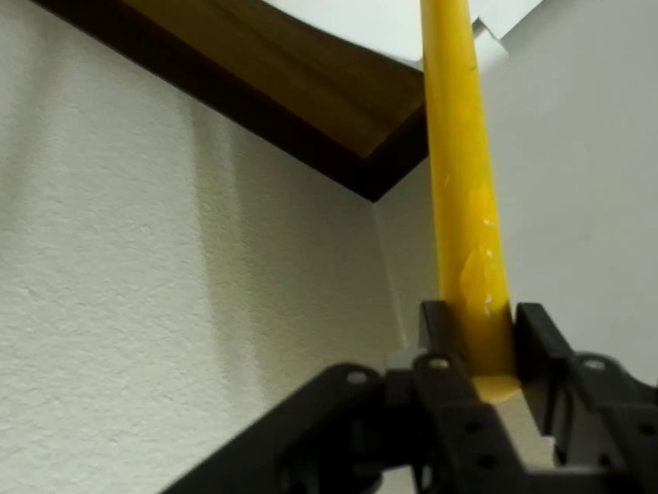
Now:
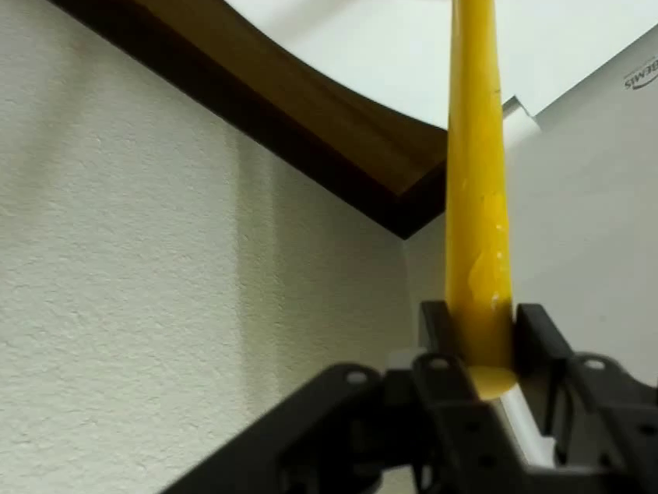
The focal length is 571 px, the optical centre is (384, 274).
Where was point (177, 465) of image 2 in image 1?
[153, 439]
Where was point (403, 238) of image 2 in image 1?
[372, 200]
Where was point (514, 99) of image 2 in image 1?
[479, 21]
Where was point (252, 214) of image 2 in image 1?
[212, 181]
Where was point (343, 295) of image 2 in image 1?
[314, 260]
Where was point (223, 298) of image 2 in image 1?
[188, 267]
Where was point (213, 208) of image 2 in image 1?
[170, 176]
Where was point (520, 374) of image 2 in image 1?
on the gripper
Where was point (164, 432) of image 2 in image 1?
[136, 406]
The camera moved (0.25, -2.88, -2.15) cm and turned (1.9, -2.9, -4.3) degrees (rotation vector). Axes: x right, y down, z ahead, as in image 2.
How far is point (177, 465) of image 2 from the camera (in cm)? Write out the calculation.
In image 1: (153, 439)
Lens distortion: small
Without the rotation = (153, 439) rotated by (-1.9, 2.9, 4.3) degrees = (172, 440)
Disparity in y = 440 - 465 = -25 px
Pixels from centre = 440 - 274 = 166 px
Depth = (focal length * move down - pixels from centre * move ahead) / disparity = (571 * (-2.88) - 166 * (-2.15)) / (-25) = (-1644.48 - (-356.9)) / (-25) = -1287.58 / (-25) = 51.5 cm
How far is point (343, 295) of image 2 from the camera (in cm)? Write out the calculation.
In image 1: (314, 260)
Lens distortion: small
Without the rotation = (314, 260) rotated by (-1.9, 2.9, 4.3) degrees = (344, 275)
Disparity in y = 275 - 295 = -20 px
Pixels from centre = 275 - 274 = 1 px
Depth = (focal length * move down - pixels from centre * move ahead) / disparity = (571 * (-2.88) - 1 * (-2.15)) / (-20) = (-1644.48 - (-2.15)) / (-20) = -1642.33 / (-20) = 82.1 cm
